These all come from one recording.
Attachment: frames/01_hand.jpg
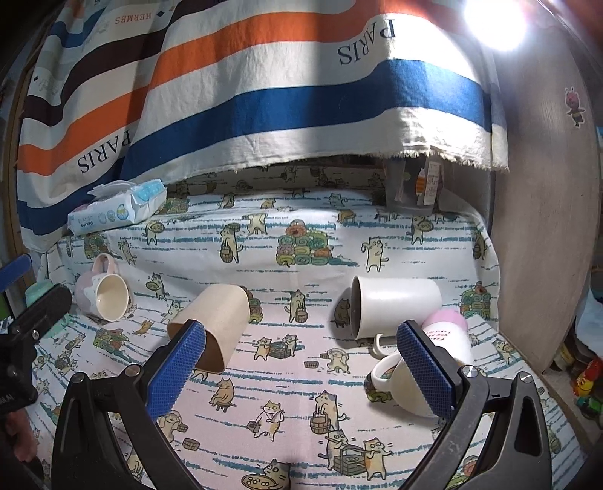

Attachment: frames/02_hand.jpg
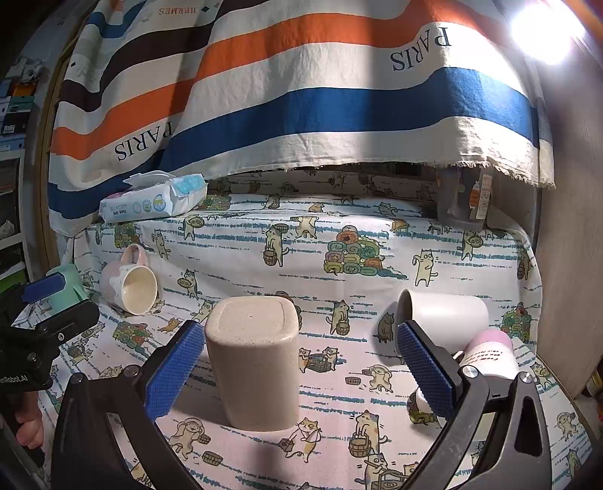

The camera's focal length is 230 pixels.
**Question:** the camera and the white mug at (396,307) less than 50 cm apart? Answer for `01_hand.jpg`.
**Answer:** Yes.

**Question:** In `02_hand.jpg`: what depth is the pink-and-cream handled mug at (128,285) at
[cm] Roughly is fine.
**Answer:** 29 cm.

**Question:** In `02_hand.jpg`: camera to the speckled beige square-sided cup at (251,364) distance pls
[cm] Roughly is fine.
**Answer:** 13 cm.

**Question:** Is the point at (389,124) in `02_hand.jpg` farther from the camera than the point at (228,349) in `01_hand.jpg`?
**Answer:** Yes.

